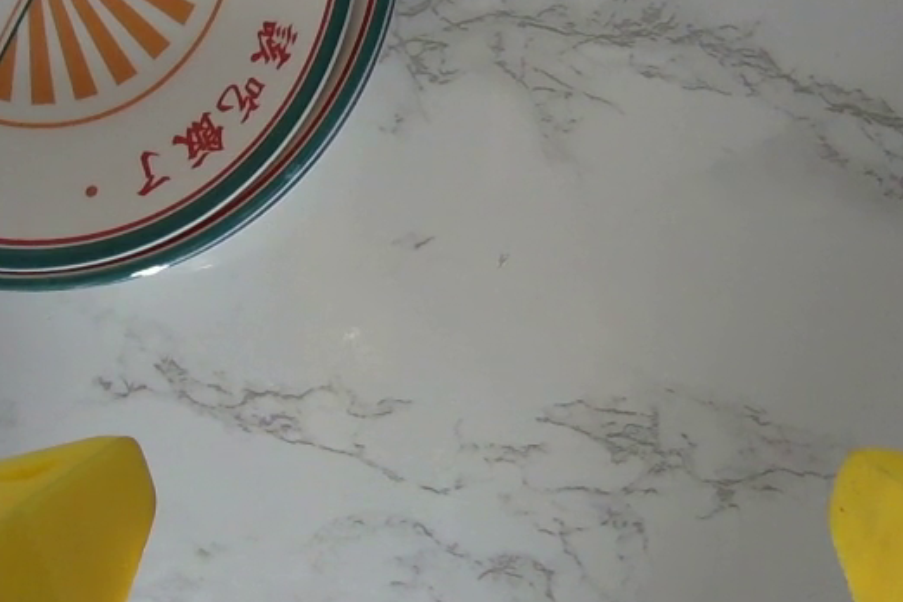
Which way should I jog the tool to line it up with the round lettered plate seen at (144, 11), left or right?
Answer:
left
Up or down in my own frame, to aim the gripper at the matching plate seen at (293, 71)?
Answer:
up
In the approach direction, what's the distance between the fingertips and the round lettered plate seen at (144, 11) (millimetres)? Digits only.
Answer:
128
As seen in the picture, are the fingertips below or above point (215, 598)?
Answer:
above
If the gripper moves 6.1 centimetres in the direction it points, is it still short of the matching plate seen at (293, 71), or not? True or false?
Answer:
true
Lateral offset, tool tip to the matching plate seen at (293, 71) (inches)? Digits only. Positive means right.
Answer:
-2.1
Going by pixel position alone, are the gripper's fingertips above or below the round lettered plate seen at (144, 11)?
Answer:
below
